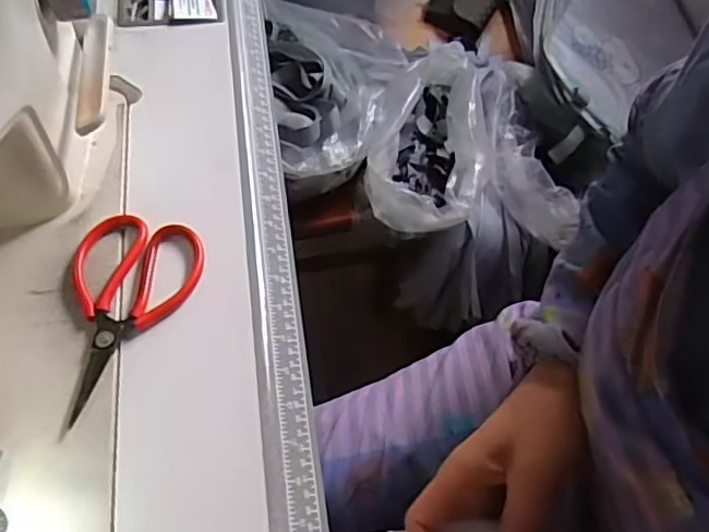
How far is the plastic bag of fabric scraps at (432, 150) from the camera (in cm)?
90.9
